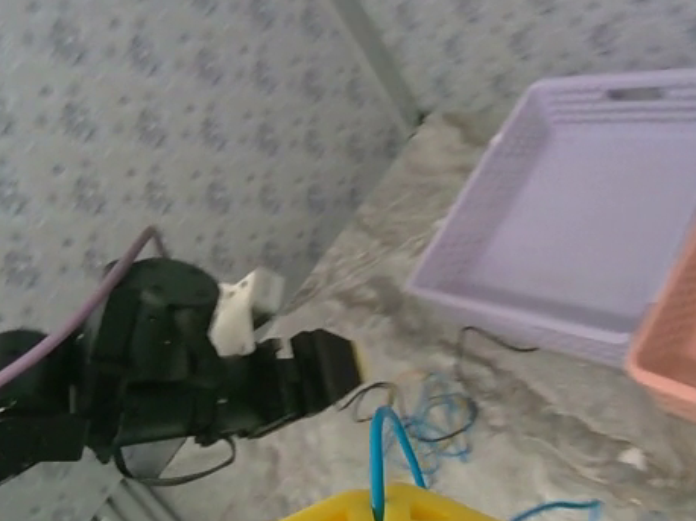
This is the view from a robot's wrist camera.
[request] What depth does the camera see the point at [81, 439] at?
[A] 0.194 m
[B] 0.631 m
[C] 0.349 m
[D] 0.107 m
[reply] C
[request] Find the distance between the point at [438, 108] and the camera.
[A] 0.611 m
[B] 1.006 m
[reply] B
[request] I'd like the distance from the camera to the point at [441, 430].
[A] 0.864 m
[B] 0.603 m
[C] 0.421 m
[reply] B
[request] what depth is the point at [348, 374] at
[A] 0.830 m
[B] 0.451 m
[reply] B
[request] What depth does the camera see the point at [289, 392] at?
[A] 0.108 m
[B] 0.214 m
[C] 0.424 m
[D] 0.054 m
[reply] C
[request] Tell me how far it is between the point at [576, 195] and the point at [81, 439].
[A] 1.073 m
[B] 0.586 m
[reply] B
